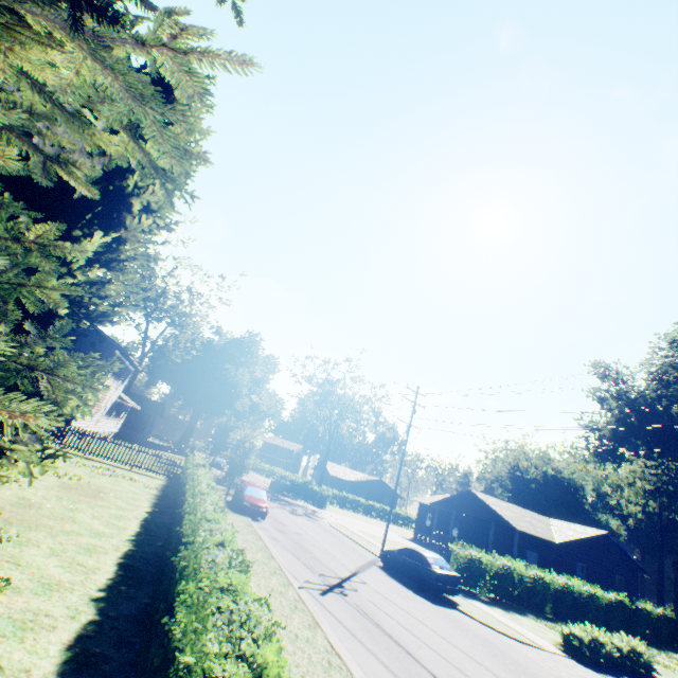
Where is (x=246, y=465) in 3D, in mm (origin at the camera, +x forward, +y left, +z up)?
(24656, 6742, -9208)

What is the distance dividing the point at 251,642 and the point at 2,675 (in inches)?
146

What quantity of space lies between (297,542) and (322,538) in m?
4.41

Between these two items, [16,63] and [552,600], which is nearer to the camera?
[16,63]

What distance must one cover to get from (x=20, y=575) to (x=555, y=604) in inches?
1147

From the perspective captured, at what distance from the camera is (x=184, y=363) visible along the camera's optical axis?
6069 centimetres

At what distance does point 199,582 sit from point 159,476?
956 inches

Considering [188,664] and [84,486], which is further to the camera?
[84,486]

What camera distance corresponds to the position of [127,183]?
11711 millimetres

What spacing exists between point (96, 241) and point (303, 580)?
13.4 meters

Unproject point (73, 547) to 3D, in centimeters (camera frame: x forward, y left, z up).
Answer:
(891, 698, -547)

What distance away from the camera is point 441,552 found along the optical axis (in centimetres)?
3209

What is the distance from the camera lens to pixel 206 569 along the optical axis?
539cm

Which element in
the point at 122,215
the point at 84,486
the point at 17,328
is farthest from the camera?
the point at 84,486

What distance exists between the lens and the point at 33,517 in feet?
32.7

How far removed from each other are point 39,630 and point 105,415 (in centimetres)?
3591

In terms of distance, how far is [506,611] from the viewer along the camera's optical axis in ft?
61.1

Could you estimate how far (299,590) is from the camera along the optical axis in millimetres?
10914

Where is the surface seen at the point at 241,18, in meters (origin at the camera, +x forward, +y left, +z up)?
(7.04, 2.03, 6.65)

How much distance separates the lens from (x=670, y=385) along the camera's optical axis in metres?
40.2

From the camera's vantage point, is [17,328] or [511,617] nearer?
[17,328]

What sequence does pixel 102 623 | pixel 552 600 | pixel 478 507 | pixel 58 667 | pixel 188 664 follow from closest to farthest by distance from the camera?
pixel 188 664 → pixel 58 667 → pixel 102 623 → pixel 552 600 → pixel 478 507

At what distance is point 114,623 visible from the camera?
249 inches
